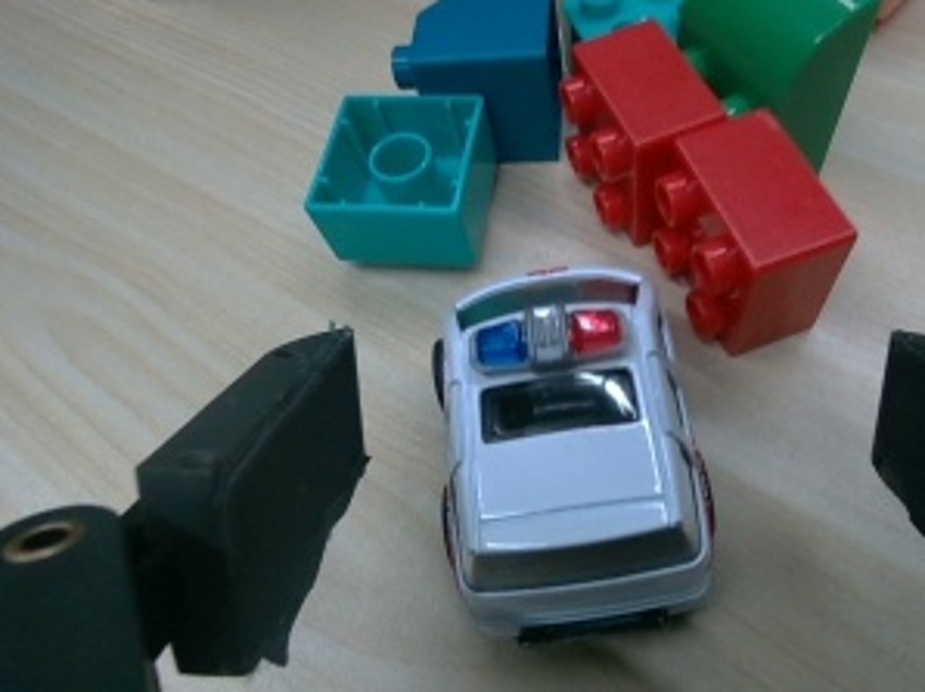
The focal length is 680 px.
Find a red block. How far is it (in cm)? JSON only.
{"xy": [637, 97], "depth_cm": 12.8}
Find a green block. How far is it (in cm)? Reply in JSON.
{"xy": [777, 10], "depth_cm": 11.9}
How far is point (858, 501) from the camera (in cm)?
11.9
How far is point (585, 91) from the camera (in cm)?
13.5
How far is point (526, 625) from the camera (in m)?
0.10
